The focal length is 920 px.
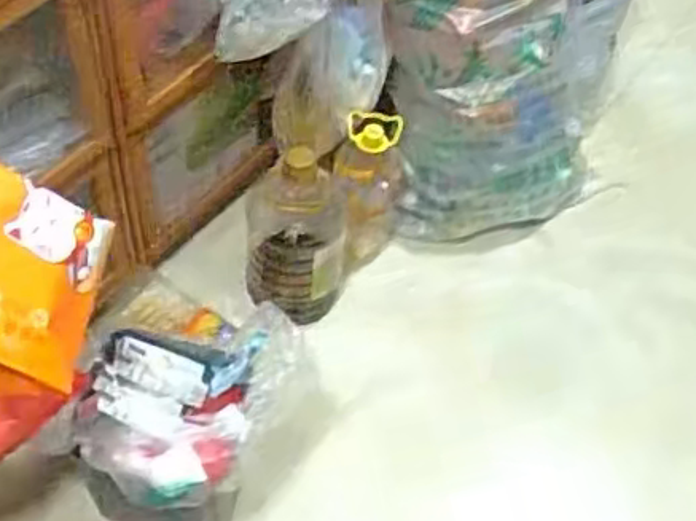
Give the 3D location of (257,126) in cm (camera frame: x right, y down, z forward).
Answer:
(-15.5, -22.8, 155.4)

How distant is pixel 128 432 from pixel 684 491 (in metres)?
1.002

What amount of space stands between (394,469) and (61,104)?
31.89 inches

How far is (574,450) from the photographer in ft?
5.640

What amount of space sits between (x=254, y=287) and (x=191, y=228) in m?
0.179

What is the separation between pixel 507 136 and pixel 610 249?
1.072 ft

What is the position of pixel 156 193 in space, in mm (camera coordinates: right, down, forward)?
(-336, -117, 1591)

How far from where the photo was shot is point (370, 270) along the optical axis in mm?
1681

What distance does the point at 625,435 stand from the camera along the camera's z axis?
5.593 ft

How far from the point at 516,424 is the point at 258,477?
51.3 centimetres

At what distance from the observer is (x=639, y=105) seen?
1.905m

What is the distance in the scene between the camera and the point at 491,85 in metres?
1.484

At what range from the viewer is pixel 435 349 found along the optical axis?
1682mm

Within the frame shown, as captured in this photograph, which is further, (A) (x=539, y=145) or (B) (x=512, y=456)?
(B) (x=512, y=456)

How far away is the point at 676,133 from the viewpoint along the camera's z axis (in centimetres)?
188.2

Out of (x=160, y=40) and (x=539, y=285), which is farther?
(x=539, y=285)

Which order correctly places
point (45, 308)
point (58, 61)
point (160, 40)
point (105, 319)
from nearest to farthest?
1. point (45, 308)
2. point (58, 61)
3. point (160, 40)
4. point (105, 319)

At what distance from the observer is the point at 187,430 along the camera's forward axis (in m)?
1.175

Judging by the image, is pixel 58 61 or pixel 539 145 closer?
pixel 58 61

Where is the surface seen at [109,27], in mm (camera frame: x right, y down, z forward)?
(-315, -308, 1173)

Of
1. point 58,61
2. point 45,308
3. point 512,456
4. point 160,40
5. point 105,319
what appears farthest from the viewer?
point 512,456

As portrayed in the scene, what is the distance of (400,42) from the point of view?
149.7cm

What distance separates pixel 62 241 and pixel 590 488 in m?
1.144
